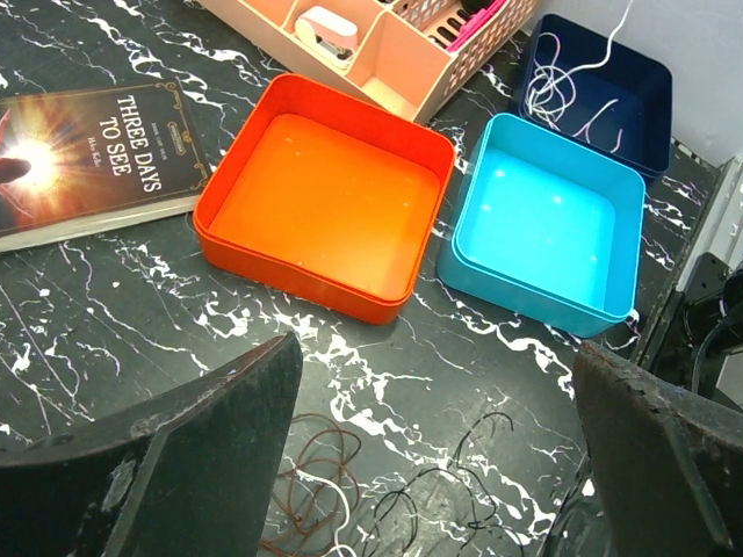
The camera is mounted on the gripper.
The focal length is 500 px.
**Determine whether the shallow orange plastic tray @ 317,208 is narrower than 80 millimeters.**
no

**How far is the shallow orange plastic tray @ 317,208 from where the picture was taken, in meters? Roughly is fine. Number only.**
0.48

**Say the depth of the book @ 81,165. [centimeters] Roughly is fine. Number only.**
42

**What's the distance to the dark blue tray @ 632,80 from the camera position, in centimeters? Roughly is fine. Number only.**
66

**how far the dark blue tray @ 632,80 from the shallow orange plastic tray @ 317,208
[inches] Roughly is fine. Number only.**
18

